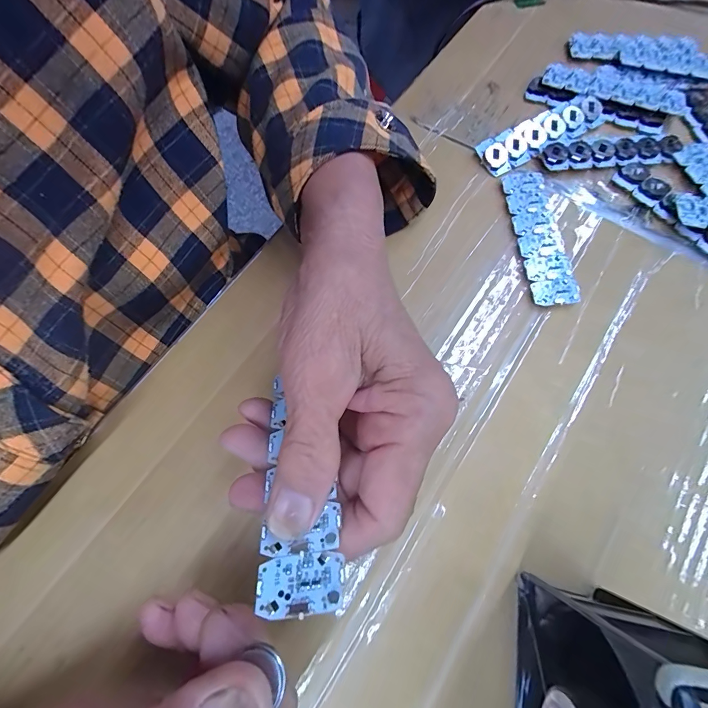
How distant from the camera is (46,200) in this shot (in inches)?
6.18

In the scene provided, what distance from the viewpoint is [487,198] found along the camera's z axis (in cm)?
26.9

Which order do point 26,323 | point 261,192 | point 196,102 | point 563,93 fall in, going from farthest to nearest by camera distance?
point 261,192, point 563,93, point 196,102, point 26,323

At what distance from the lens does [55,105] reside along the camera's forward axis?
15.1 centimetres

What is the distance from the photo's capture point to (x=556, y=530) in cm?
19.2

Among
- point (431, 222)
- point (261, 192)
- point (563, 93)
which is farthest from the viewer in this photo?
point (261, 192)

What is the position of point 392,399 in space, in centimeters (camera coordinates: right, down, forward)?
(1.3, 1.6, 12.8)

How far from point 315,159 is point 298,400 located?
12.9 cm

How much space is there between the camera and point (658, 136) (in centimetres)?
28.1

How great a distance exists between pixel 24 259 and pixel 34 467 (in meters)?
0.098

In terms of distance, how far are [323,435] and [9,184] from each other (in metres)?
0.169

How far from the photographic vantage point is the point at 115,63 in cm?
15.3

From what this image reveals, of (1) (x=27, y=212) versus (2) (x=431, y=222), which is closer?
(1) (x=27, y=212)

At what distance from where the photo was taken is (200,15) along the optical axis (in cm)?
19.0

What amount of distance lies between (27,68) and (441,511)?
27.3 cm

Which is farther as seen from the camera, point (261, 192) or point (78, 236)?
point (261, 192)

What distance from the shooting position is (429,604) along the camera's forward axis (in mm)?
187

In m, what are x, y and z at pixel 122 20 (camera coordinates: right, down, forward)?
(-0.097, -0.140, 0.151)

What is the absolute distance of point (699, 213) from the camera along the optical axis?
243 millimetres

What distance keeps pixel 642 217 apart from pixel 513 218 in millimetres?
94

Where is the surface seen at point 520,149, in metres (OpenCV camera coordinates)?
(0.127, -0.156, 0.275)

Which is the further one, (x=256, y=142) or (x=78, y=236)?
(x=256, y=142)

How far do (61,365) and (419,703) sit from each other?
23.5cm
